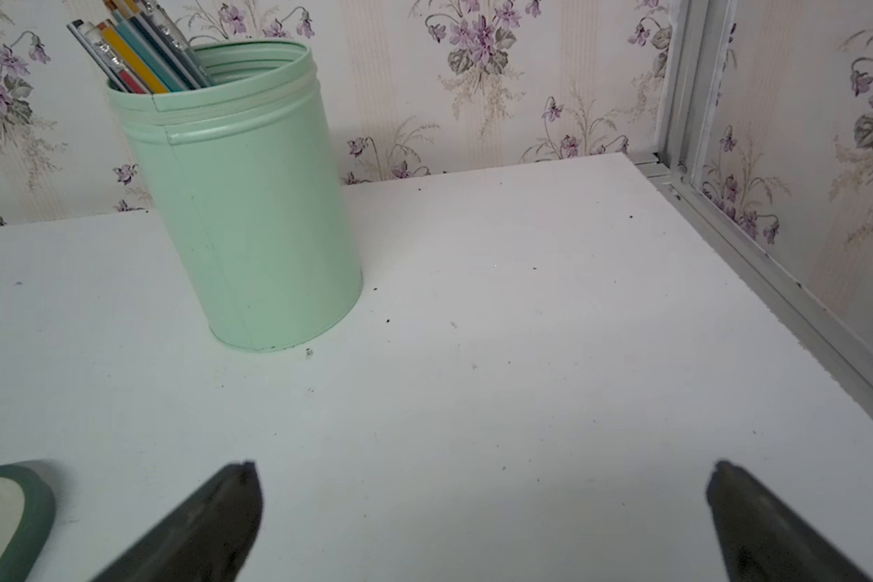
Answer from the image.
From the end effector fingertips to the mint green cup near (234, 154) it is 20.5 cm.
